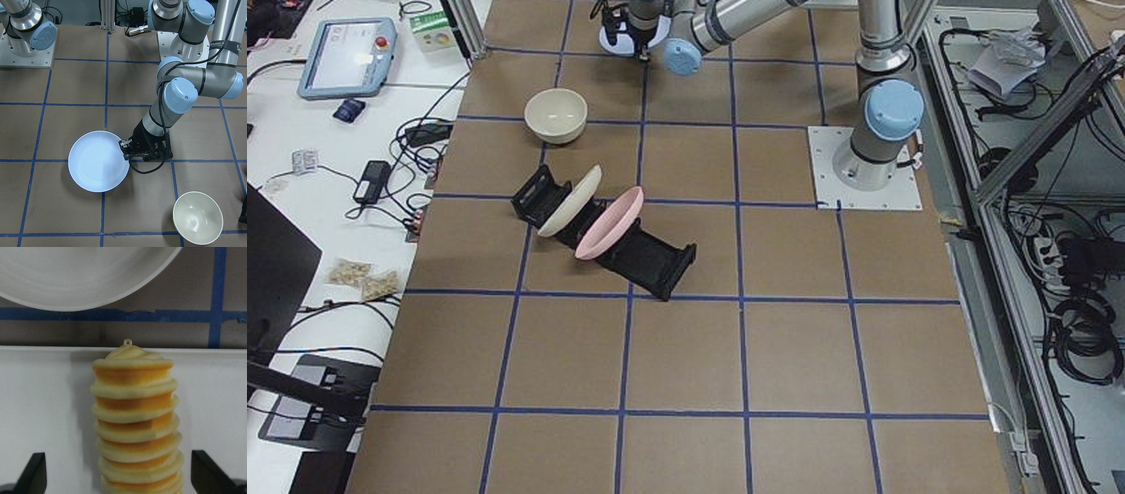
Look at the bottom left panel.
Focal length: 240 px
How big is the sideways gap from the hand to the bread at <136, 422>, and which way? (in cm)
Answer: 1.3 centimetres to the right
